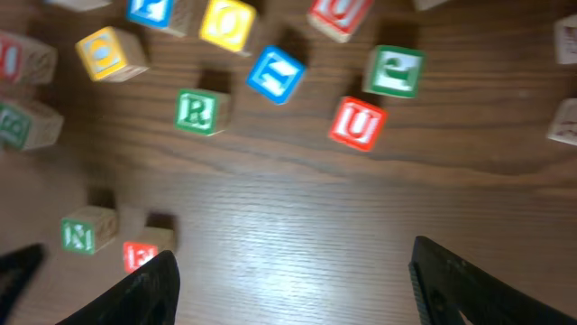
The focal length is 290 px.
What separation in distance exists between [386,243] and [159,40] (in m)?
0.253

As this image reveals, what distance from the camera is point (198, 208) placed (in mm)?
265

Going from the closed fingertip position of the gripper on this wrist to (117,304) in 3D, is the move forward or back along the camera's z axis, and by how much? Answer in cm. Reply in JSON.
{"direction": "back", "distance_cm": 3.2}

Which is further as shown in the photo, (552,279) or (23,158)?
(23,158)

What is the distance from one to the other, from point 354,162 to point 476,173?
9.5 cm

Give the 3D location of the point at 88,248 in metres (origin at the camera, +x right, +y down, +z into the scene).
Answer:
(-0.171, 0.076, 0.252)

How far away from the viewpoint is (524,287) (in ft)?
0.798

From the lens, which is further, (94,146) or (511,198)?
(94,146)

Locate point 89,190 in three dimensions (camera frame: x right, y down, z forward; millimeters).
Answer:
(-185, 27, 275)

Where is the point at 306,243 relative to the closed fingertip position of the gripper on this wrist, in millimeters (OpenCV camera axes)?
(18, 38, 164)

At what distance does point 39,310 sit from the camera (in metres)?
0.317

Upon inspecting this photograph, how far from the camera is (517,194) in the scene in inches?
8.95

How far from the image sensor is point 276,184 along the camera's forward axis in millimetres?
250

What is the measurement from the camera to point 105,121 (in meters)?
0.257

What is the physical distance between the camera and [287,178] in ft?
0.813

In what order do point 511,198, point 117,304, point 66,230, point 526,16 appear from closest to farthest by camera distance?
1. point 117,304
2. point 526,16
3. point 511,198
4. point 66,230

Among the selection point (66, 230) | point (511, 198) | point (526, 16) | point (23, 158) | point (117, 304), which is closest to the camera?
point (117, 304)

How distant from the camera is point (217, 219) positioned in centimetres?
26.5

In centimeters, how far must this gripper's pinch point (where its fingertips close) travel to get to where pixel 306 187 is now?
15.4

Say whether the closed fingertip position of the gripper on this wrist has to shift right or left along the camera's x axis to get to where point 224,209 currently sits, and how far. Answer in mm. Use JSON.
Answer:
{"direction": "left", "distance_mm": 55}

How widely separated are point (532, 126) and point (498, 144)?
1.01 inches

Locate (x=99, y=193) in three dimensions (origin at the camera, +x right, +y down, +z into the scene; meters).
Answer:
(-0.176, 0.031, 0.274)

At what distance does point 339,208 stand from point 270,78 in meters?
0.121

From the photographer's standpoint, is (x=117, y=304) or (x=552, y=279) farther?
(x=552, y=279)

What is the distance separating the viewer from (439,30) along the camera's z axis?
209 mm

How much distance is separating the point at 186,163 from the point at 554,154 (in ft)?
0.958

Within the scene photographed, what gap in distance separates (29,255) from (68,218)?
45 millimetres
